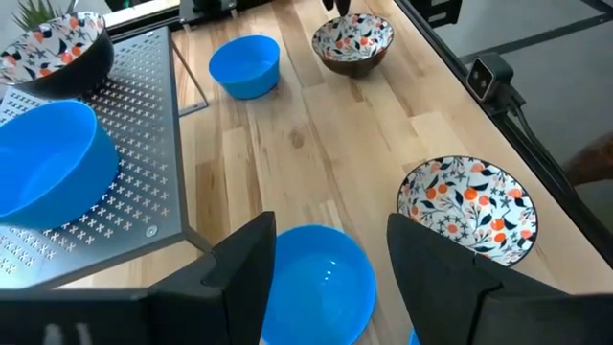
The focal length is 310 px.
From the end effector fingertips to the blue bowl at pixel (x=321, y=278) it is 0.238 m.
